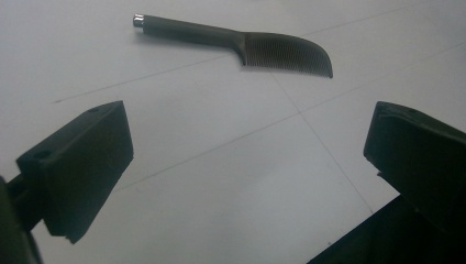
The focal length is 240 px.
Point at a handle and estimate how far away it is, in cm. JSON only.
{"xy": [168, 29], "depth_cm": 24.1}
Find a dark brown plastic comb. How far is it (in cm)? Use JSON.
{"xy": [266, 50], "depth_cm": 26.0}
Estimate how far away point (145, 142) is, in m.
0.192
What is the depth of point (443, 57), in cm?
32.2
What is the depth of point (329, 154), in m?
0.218
